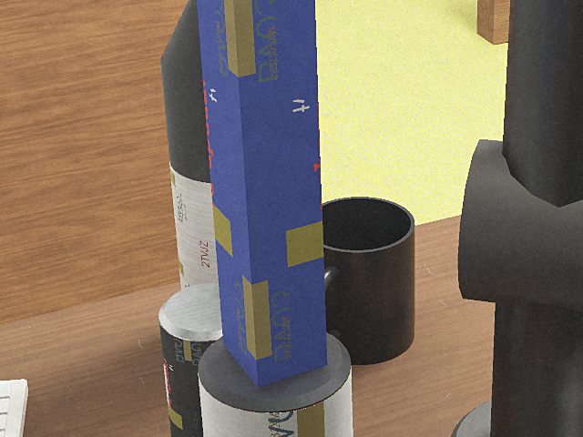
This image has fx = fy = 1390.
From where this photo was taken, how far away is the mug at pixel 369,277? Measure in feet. ~3.3 feet
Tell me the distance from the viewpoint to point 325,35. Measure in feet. ~12.5 feet
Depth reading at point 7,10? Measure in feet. ~7.1 feet
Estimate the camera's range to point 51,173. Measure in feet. ~7.6 feet
